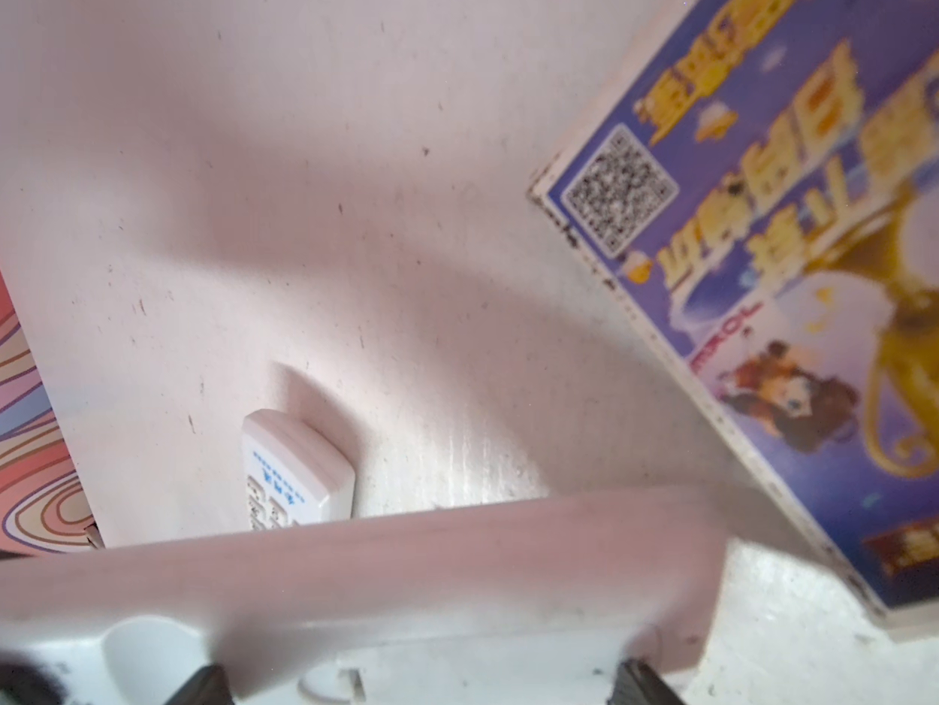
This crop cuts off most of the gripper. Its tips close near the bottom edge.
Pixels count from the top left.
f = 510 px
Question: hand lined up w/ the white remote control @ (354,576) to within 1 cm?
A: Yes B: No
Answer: B

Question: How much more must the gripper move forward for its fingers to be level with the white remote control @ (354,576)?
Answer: 0.6 cm

